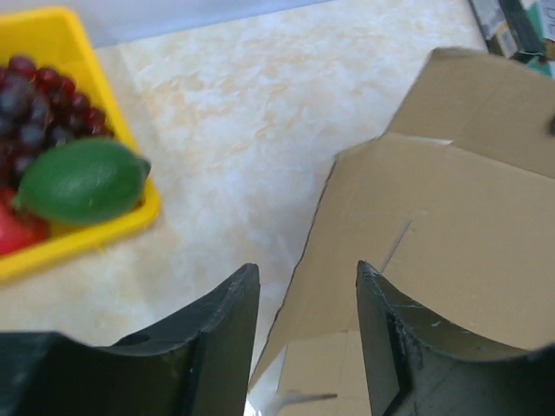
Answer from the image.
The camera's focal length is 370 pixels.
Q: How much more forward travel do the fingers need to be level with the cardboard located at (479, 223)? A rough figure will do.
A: Roughly 10 cm ahead of the tips.
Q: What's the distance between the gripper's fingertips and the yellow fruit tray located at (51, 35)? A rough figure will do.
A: The fingertips are 39 cm from the yellow fruit tray.
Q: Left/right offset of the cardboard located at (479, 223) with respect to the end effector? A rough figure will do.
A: It's 13 cm right.
